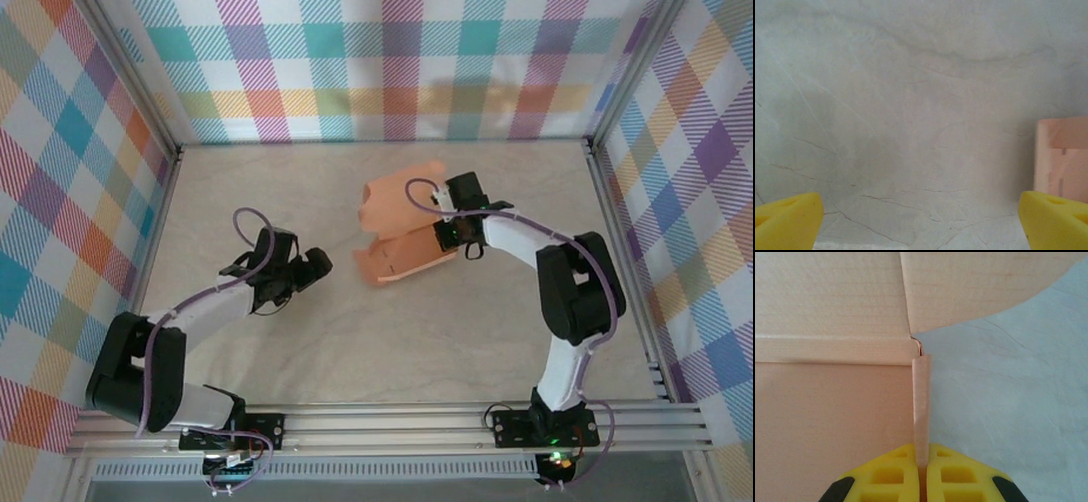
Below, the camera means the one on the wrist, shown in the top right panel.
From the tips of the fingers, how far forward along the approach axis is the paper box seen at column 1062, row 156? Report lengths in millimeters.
109
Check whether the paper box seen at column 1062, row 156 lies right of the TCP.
Yes.
